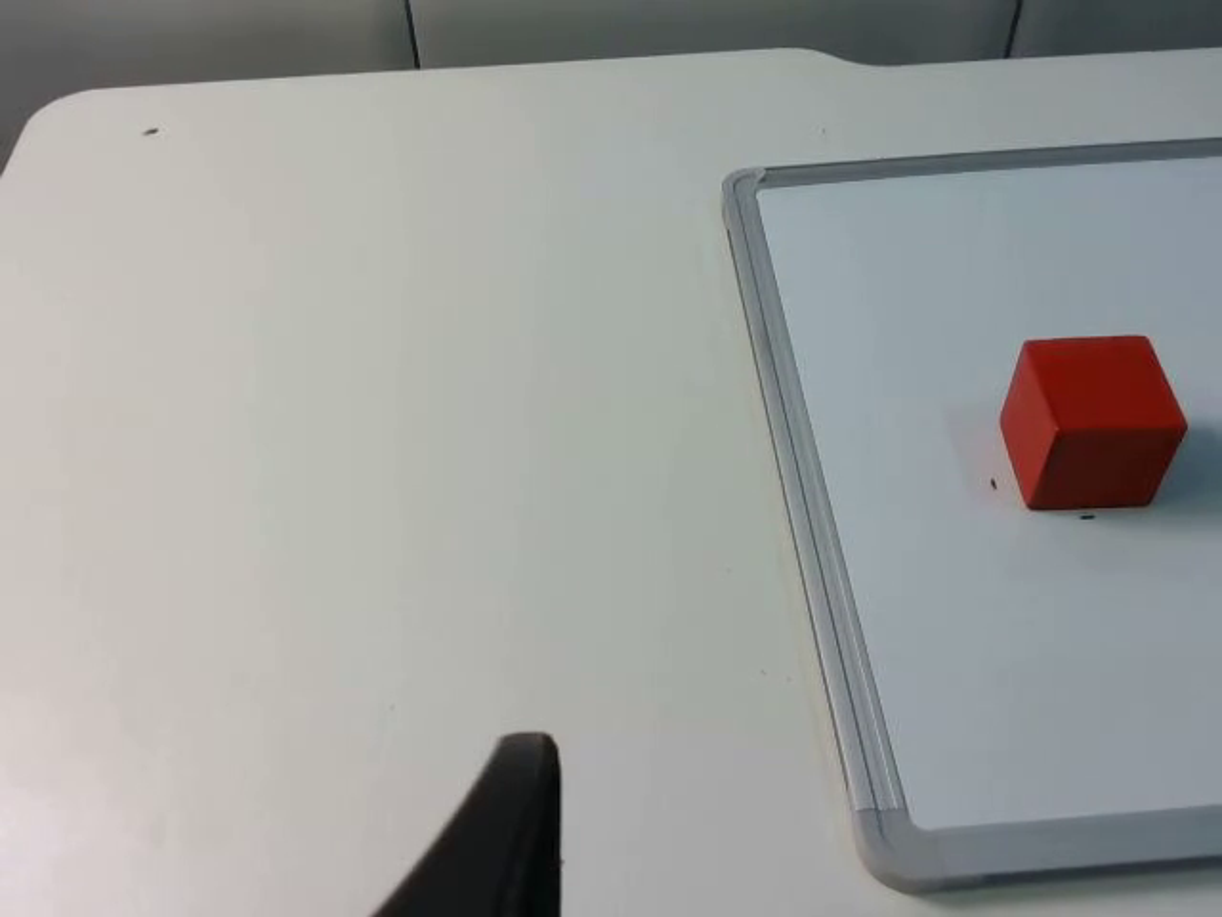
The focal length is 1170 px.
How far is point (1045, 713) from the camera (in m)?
0.422
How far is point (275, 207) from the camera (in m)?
0.636
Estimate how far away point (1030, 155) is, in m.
0.643
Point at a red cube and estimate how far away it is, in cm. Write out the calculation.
Location: (1093, 419)
Endpoints: (1001, 423), (1186, 423)
Apparent span = 1186 - 1001 = 185 px
True span ~ 7.4 cm
Distance from the camera = focal length * true span / apparent span = 1170 * 7.4 / 185 = 46.8 cm
